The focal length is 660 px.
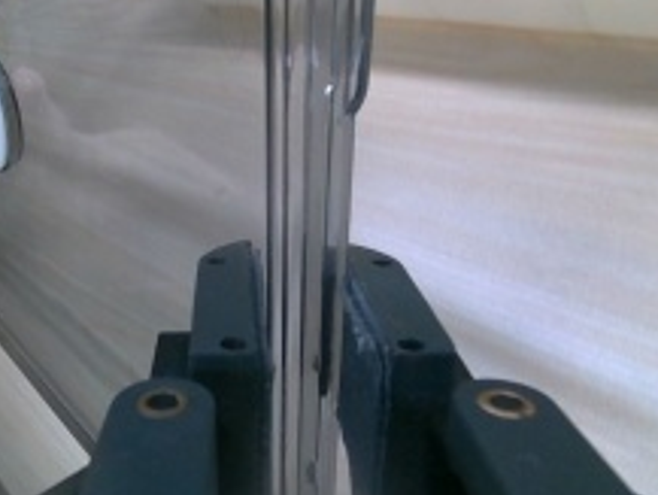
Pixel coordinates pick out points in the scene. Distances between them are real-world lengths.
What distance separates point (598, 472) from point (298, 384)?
0.118 feet

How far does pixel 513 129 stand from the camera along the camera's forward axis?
0.744 ft

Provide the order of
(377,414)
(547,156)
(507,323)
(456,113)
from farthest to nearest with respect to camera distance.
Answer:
(456,113) → (547,156) → (507,323) → (377,414)

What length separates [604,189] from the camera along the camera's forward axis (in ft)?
0.664

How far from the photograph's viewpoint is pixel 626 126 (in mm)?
210

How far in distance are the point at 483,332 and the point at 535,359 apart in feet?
0.054

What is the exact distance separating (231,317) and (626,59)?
185mm

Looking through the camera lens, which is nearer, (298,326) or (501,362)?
(298,326)

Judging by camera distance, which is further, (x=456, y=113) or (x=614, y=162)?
(x=456, y=113)

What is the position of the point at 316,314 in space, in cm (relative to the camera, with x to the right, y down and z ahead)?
(-0.2, 0.9, 8.7)

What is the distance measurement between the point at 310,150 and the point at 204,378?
1.21 inches

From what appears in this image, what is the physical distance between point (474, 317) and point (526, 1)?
0.345 ft

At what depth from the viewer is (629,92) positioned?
21.5cm

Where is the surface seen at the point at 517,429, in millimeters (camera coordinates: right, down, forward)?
(19, 19, 70)

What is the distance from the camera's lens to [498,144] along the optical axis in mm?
227

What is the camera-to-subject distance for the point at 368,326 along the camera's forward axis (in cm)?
8.5

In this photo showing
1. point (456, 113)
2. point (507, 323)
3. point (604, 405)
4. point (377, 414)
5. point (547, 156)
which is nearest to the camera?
point (377, 414)

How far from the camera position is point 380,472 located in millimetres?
80

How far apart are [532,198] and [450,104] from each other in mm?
52

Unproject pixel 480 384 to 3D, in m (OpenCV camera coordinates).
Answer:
(0.017, 0.016, 0.078)

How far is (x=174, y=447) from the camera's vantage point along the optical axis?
0.062m

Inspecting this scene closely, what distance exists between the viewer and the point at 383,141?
25.0 cm

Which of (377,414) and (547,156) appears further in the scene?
(547,156)
